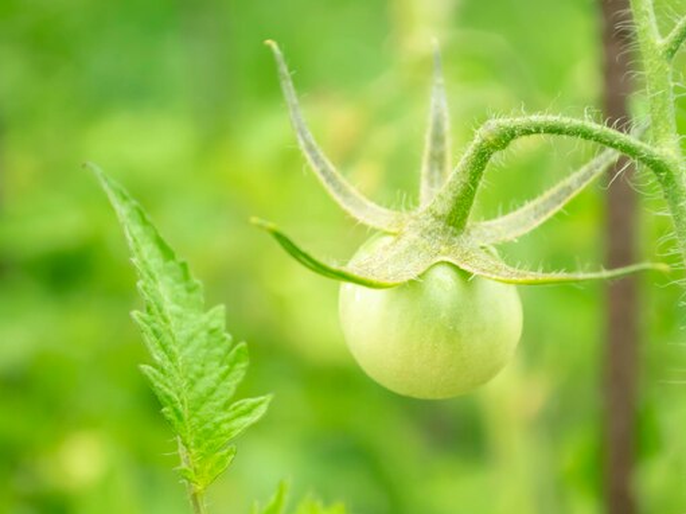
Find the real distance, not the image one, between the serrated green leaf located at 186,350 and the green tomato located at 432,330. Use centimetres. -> The Euclidean distance from the serrated green leaf located at 186,350 to the green tomato located at 432,330 measures 2.6 cm.
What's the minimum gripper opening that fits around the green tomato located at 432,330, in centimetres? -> Side to side, the width of the green tomato located at 432,330 is about 1.9 cm.
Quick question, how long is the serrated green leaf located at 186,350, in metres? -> In real life, the serrated green leaf located at 186,350 is about 0.034 m long.
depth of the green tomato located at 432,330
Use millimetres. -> The range from the camera to the green tomato located at 432,330 is 200 mm.
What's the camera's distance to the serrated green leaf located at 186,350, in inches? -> From where the picture was taken, the serrated green leaf located at 186,350 is about 7.6 in away.
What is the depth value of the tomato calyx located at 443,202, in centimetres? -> Looking through the camera, the tomato calyx located at 443,202 is about 20.9 cm away.
